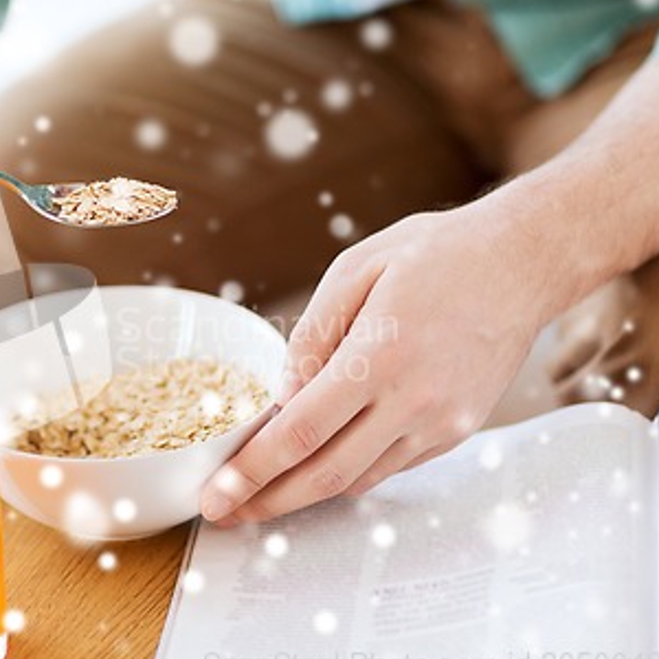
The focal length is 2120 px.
Question: In this picture, how far from the camera is the white bowl?
Answer: Somewhere near 91.0 cm.

Question: depth of pixel (117,471)
Answer: That's 90.4 cm.

Question: Quick one: depth of pixel (611,510)?
Answer: Around 93.9 cm.

Question: Find the distance between pixel (200,317) and the camera.
Answer: I'd say 103.2 cm.

